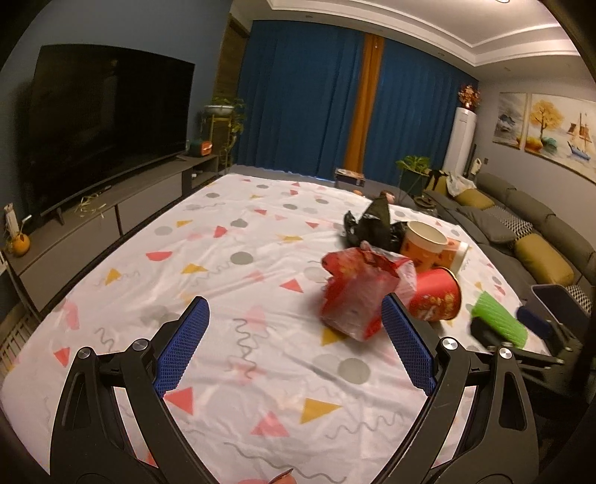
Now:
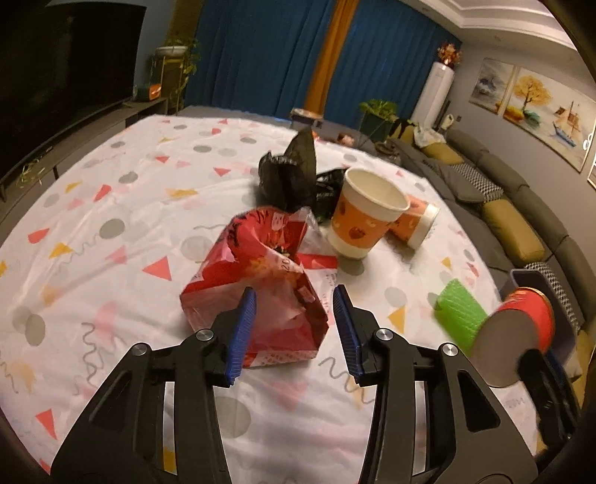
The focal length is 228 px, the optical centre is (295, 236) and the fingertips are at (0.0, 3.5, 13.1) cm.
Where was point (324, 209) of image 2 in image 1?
[392, 249]
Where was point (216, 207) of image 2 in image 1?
[319, 249]
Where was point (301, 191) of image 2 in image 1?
[381, 237]
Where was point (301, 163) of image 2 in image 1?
[381, 218]
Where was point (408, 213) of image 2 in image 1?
[447, 249]
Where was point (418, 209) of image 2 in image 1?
[454, 245]
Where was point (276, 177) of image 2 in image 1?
[365, 228]
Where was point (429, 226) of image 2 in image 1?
[463, 258]
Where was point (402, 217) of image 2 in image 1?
[443, 252]
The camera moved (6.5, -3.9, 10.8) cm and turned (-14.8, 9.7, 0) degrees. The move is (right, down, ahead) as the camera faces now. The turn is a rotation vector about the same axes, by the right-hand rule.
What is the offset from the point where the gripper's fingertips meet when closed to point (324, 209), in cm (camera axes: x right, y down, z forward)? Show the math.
Same point in image 1: (392, 249)
Lens distortion: too large to triangulate
Depth ≈ 25.5 cm
Right of the camera = (x - centre x) × depth / focal length = (324 - 295) × 25.5 / 228 = 3.2 cm
Down from the camera = (y - centre y) × depth / focal length = (209 - 236) × 25.5 / 228 = -3.0 cm
From the fingertips = (right, down, depth) - fingertips = (3.2, -3.0, 25.5) - (0.0, 3.5, 13.1) = (3.2, -6.5, 12.4) cm
Between the fingers? no
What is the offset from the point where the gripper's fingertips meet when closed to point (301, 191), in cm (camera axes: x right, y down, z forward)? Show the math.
Same point in image 1: (381, 237)
Lens distortion: too large to triangulate
Depth ≈ 21.4 cm
Right of the camera = (x - centre x) × depth / focal length = (301 - 295) × 21.4 / 228 = 0.6 cm
Down from the camera = (y - centre y) × depth / focal length = (191 - 236) × 21.4 / 228 = -4.2 cm
From the fingertips = (right, down, depth) - fingertips = (0.6, -4.2, 21.4) - (0.0, 3.5, 13.1) = (0.6, -7.7, 8.3) cm
Between the fingers? no
